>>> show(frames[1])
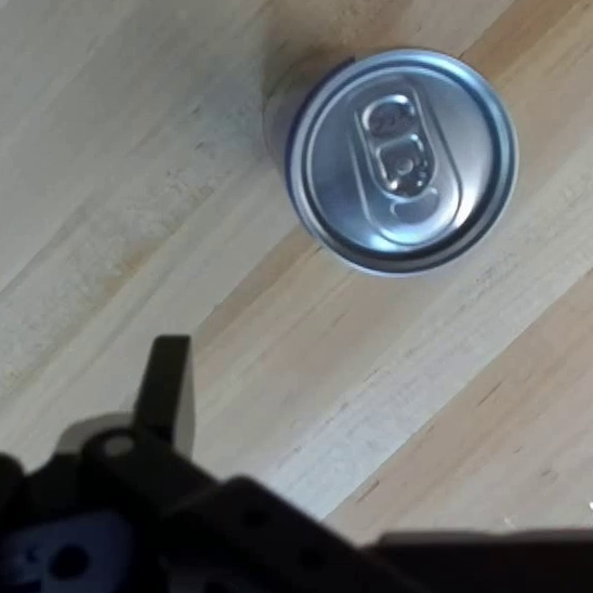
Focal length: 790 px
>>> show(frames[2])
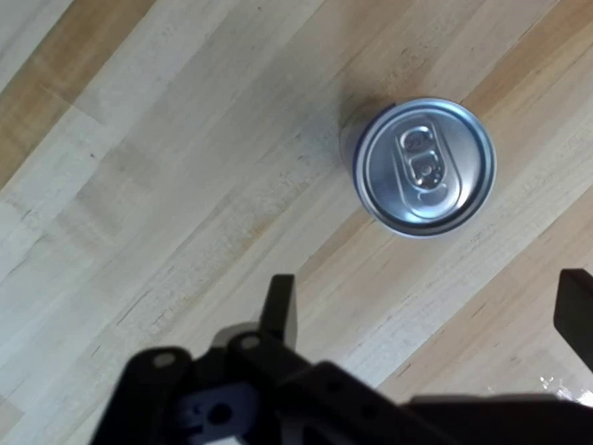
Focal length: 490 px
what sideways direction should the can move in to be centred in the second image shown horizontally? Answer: left
